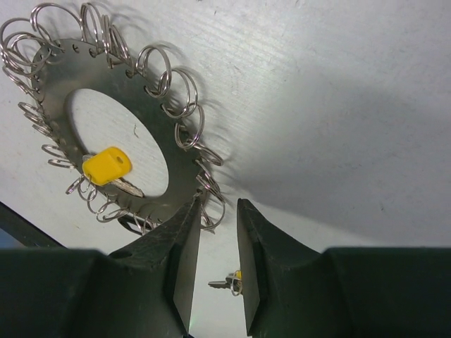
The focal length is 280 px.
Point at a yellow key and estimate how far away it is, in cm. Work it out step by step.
Position in the image: (110, 165)
Opposite edges: (99, 153), (114, 179)
Size in the image = sqrt((114 - 99)^2 + (179 - 153)^2) = 30 px
True size: about 2.2 cm
Depth = focal length * true size / size in the image = 280 * 2.2 / 30 = 20.5 cm
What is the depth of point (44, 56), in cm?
16.0
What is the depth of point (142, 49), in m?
0.127
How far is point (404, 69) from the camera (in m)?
0.086
